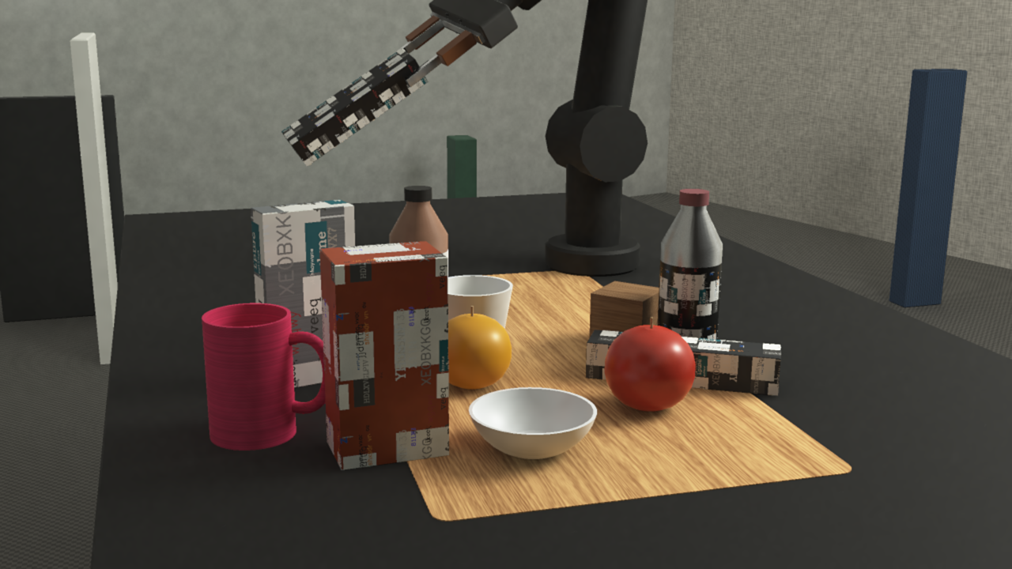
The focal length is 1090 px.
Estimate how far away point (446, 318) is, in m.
0.88
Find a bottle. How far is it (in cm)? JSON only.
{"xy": [690, 270], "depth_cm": 110.3}
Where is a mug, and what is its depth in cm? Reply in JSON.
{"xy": [254, 375], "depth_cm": 90.7}
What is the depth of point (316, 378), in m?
1.08
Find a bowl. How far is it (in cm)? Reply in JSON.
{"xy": [532, 419], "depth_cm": 96.3}
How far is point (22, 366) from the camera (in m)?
3.12
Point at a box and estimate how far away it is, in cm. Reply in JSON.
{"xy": [353, 107], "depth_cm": 134.3}
